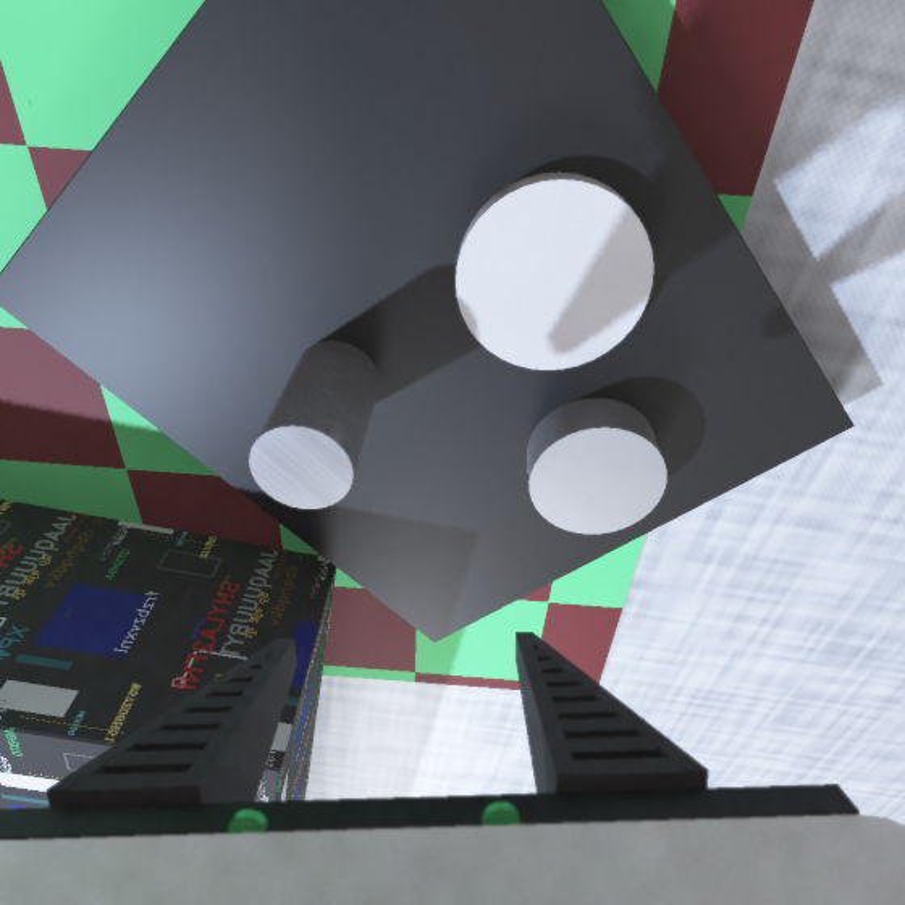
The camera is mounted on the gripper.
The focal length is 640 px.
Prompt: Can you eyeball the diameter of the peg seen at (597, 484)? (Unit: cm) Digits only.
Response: 4.3

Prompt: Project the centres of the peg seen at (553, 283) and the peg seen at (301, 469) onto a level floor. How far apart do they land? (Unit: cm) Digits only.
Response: 7.5

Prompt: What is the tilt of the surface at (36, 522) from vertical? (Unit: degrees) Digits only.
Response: 0

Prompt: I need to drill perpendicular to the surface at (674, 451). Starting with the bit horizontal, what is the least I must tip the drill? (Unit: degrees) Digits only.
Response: 90

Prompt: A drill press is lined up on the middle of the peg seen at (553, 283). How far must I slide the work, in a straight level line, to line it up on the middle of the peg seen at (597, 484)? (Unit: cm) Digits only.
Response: 6.5

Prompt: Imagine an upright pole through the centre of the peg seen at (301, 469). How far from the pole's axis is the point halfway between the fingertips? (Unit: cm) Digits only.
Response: 3.8

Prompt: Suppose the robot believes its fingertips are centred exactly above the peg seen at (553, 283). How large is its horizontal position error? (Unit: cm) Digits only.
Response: 6.8

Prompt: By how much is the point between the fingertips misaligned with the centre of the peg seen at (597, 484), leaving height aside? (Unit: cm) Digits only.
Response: 5.4

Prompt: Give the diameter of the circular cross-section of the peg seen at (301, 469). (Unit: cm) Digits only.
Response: 2.7

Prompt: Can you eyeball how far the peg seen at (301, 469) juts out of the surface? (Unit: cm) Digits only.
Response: 4.8

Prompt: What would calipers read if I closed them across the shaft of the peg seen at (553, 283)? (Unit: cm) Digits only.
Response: 5.4

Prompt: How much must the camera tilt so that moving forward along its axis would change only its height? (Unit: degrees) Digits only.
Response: 36

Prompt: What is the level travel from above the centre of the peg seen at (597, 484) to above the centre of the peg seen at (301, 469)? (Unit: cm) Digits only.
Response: 8.8

